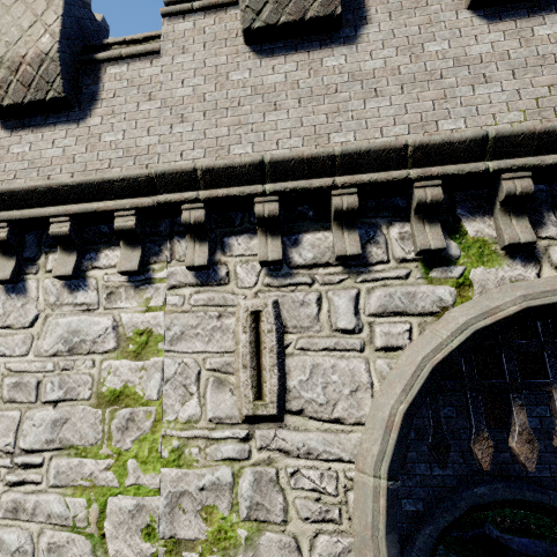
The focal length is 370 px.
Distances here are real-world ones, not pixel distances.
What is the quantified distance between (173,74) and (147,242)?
2.51 metres

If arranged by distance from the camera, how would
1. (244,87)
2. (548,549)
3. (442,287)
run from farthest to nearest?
(548,549) > (244,87) > (442,287)

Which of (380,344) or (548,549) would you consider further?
(548,549)

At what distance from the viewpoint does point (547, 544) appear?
1081cm

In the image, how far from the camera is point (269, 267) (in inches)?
198

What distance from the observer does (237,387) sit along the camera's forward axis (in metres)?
4.61

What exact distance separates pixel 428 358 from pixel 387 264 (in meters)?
1.27

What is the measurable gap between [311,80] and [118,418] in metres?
5.25

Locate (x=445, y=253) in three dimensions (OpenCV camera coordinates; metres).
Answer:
(2.09, -0.31, 4.93)

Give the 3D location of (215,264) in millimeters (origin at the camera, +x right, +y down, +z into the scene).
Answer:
(-891, -200, 5099)

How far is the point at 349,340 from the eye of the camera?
4.72 m

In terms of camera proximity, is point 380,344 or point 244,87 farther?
point 244,87

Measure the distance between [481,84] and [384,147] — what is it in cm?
148

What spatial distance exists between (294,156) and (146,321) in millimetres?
2978

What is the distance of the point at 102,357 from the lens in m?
4.90

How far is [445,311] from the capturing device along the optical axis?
474cm

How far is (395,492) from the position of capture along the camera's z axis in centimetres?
416

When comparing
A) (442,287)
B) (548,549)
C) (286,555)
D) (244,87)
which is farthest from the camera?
(548,549)

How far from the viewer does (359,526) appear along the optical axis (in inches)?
160

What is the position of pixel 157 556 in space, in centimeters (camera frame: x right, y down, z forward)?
(-144, 331, 424)

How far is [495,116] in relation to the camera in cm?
482

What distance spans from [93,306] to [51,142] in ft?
8.43

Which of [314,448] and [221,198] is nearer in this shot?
[314,448]
